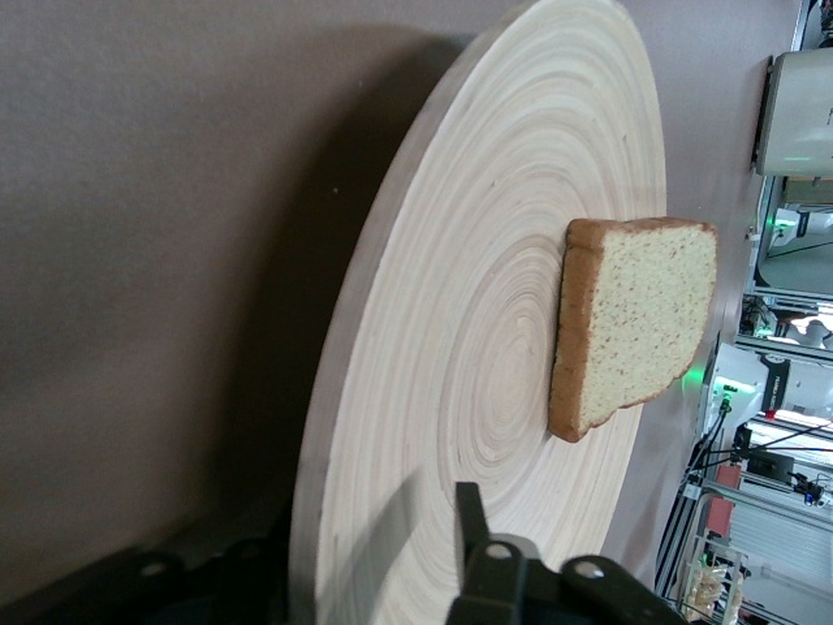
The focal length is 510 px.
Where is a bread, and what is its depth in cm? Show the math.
Position in the image: (638, 279)
Opposite edges: (625, 407), (644, 219)
Size in pixels = sqrt((644 - 625)^2 + (407 - 219)^2) = 189 px
True size ≈ 10.6 cm
Distance = focal length * true size / size in pixels = 510 * 10.6 / 189 = 28.6 cm
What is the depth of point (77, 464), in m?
0.097
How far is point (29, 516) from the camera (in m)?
0.092
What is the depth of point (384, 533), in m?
0.142
